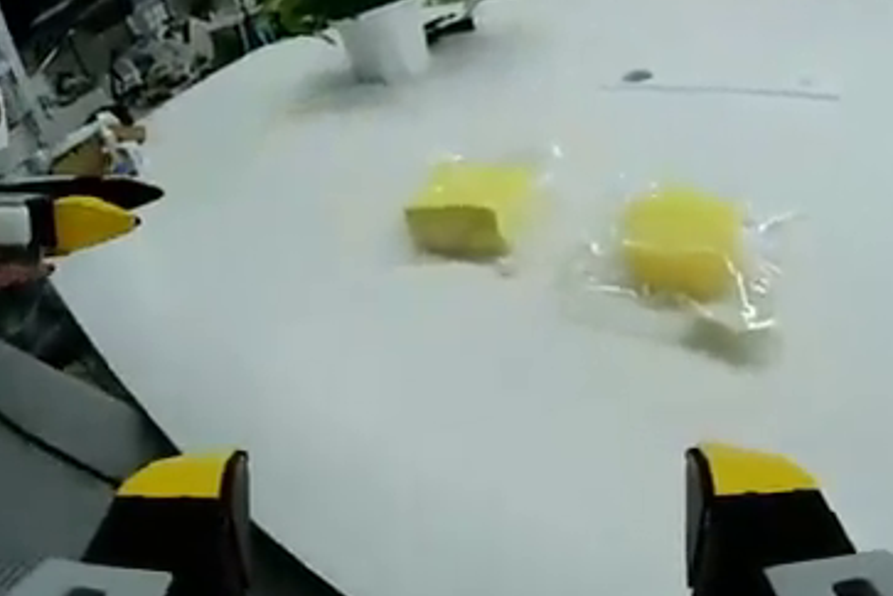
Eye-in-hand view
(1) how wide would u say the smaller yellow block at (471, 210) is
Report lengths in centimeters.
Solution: 9.5 cm
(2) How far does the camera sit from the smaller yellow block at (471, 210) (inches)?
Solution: 15.2 in
